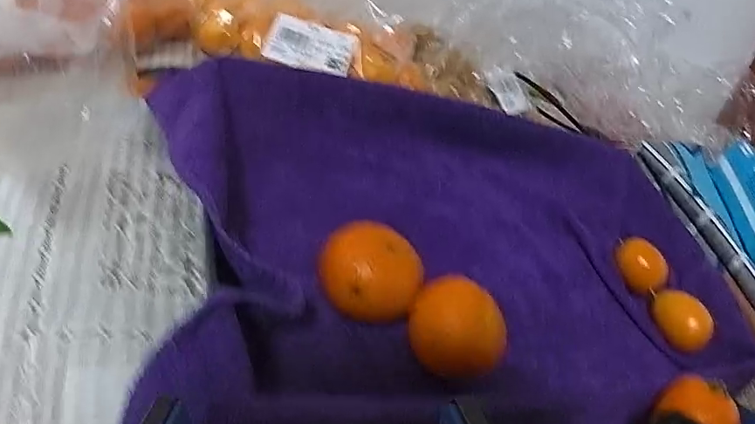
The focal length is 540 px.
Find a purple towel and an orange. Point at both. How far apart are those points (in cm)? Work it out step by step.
Purple towel: at (477, 219), depth ≈ 29.2 cm
Orange: at (369, 266), depth ≈ 20.1 cm
Gap across the image ≈ 7.6 cm
Depth gap = 29.2 − 20.1 = 9.1 cm
Distance = √(gap across the image² + depth gap²) = √(7.6² + 9.1²) = 11.9 cm
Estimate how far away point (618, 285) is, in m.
0.285
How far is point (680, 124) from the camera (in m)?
0.484
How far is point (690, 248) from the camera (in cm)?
30.8
